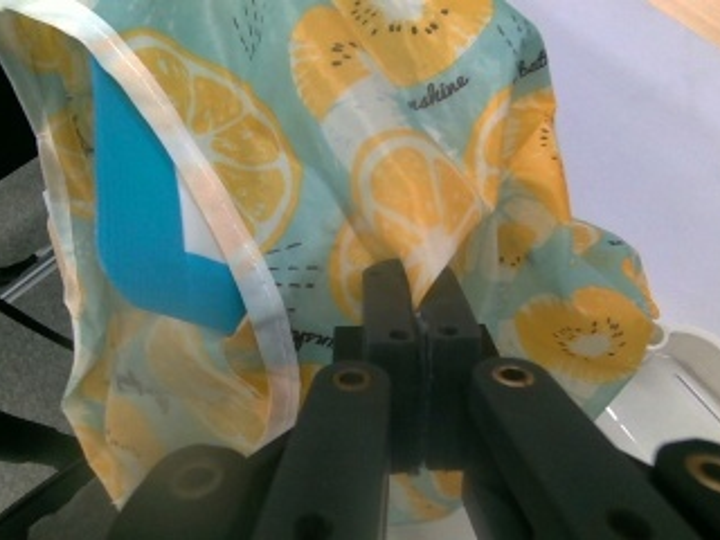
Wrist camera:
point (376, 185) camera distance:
10.2 centimetres.
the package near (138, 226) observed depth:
9.4 centimetres.
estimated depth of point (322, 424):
6.2 centimetres.
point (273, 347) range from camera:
10.5 centimetres.
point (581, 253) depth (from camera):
14.4 centimetres.
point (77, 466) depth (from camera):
56.0 centimetres.
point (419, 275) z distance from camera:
9.7 centimetres.
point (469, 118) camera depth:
11.6 centimetres.
